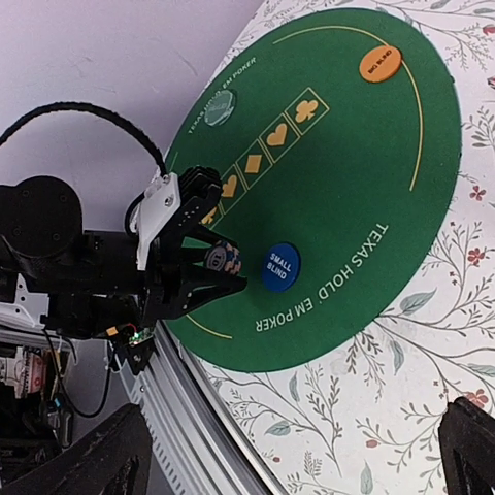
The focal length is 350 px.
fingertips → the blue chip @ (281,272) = 25 cm
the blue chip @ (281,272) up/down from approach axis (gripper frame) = down: 8 cm
